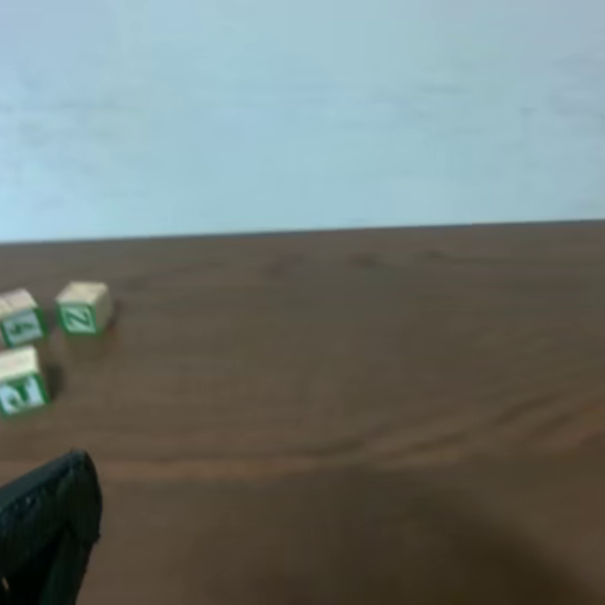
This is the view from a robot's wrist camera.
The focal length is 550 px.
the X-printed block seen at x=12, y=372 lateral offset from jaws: 23 cm left
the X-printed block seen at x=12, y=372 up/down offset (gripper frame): 12 cm down
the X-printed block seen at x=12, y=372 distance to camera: 35 cm
